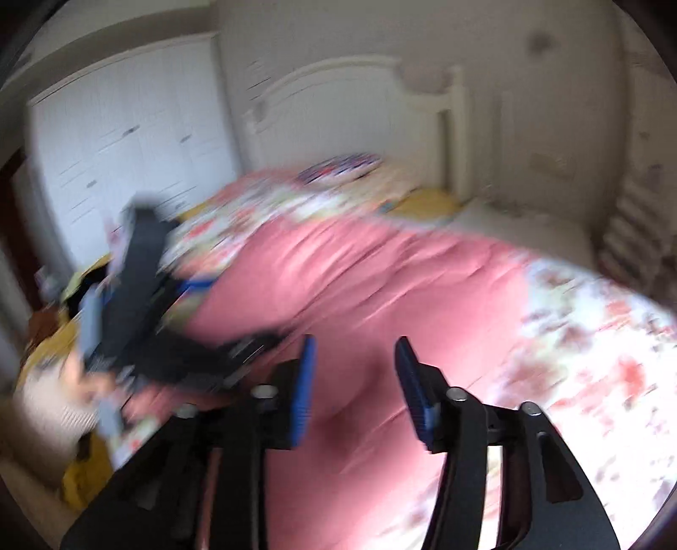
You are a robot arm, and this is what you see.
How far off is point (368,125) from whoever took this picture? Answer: 1.023 meters, roughly.
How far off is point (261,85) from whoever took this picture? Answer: 1.290 meters, roughly.
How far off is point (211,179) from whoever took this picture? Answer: 2.094 meters, roughly.
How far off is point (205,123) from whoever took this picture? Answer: 1.821 meters, roughly.
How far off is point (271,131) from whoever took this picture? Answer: 1.425 meters, roughly.
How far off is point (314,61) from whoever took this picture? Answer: 0.986 meters, roughly.
